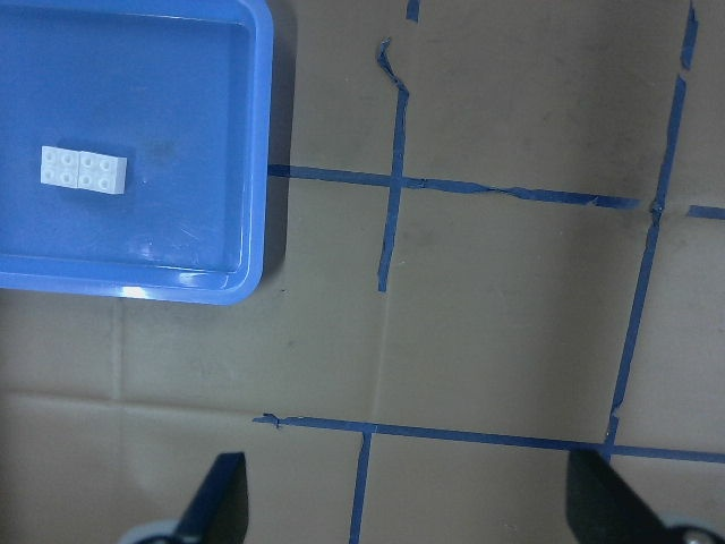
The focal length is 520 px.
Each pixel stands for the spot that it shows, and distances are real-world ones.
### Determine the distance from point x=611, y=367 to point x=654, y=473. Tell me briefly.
Around 126 millimeters.

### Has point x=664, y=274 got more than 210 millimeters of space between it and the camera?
Yes.

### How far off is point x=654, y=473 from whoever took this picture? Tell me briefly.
The camera is 527 millimeters from point x=654, y=473.

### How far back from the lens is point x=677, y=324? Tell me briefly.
Estimated at 497 millimeters.

